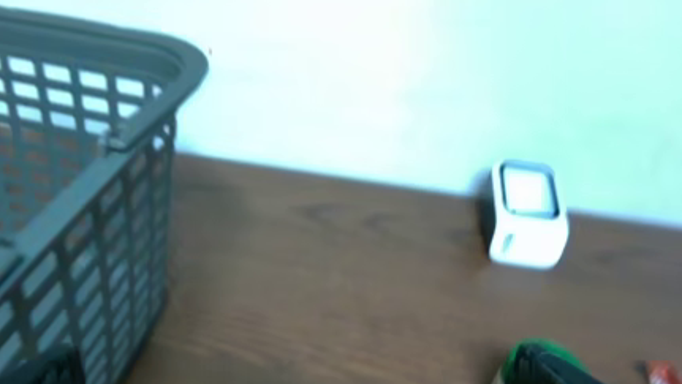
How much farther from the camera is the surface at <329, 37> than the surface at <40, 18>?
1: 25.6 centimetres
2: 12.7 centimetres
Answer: 1
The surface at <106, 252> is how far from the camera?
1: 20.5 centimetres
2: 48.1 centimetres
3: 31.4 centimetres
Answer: 3
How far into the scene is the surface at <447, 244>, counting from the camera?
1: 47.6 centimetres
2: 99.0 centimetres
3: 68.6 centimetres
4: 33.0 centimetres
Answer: 3
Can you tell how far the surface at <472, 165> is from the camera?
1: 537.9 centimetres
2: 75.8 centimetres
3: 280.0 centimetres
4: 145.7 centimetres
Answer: 2
